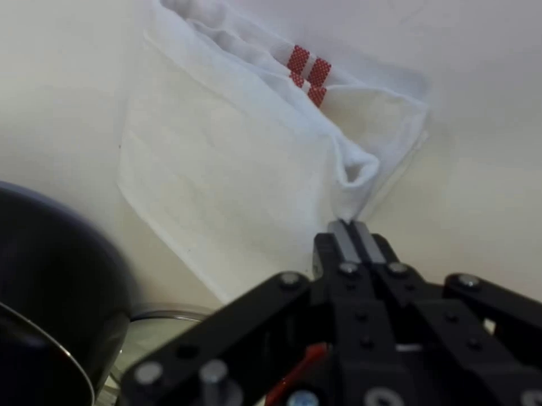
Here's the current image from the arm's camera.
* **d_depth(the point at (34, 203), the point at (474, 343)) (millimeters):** 264
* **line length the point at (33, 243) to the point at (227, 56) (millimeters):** 213
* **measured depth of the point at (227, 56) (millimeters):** 226
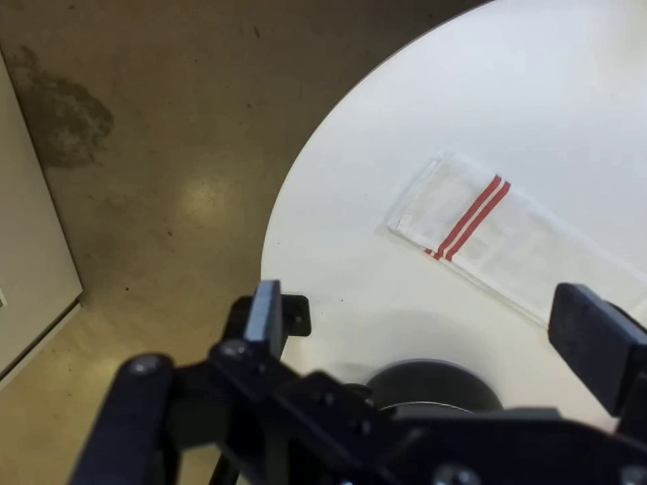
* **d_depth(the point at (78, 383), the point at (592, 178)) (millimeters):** 1605
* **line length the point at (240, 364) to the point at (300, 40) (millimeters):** 1366
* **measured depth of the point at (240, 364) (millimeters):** 110
